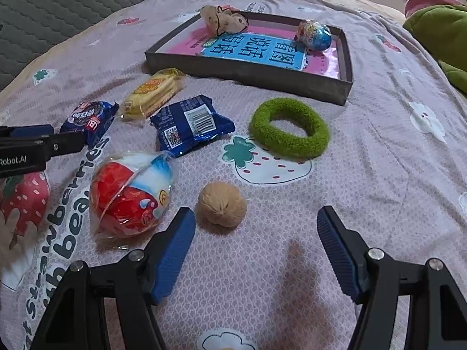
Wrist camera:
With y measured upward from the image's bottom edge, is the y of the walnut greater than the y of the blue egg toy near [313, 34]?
No.
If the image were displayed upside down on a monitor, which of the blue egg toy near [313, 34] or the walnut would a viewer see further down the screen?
The blue egg toy.
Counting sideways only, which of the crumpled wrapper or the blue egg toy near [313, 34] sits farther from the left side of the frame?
The blue egg toy.
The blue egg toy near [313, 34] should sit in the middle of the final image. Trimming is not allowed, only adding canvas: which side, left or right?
Right.
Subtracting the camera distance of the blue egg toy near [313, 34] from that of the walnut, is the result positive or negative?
Negative.
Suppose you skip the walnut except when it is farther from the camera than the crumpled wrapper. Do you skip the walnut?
Yes.
